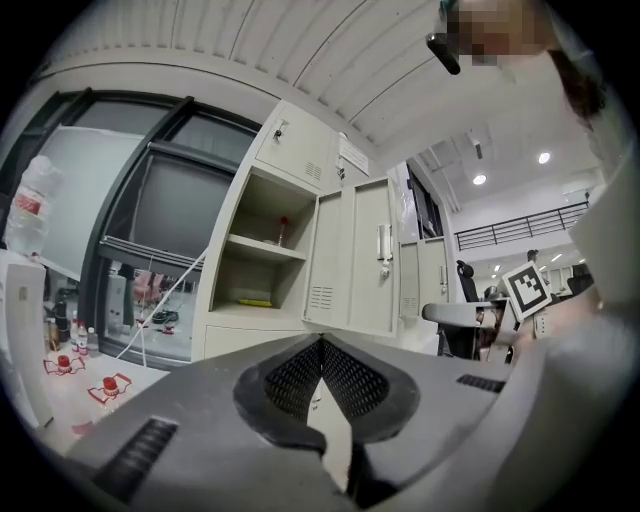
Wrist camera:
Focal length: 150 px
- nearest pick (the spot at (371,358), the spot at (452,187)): spot at (371,358)
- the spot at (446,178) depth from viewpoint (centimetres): 384.3
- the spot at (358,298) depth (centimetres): 35.2
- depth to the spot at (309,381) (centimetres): 8.7
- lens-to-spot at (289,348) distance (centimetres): 8.4
